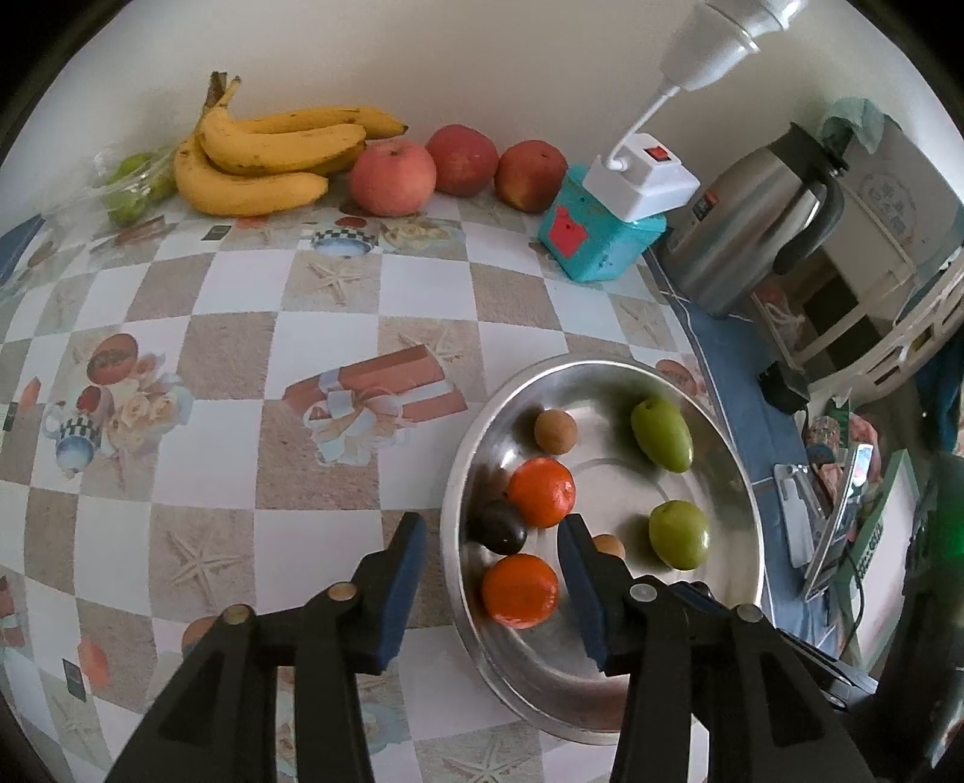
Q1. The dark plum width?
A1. 2.7 cm

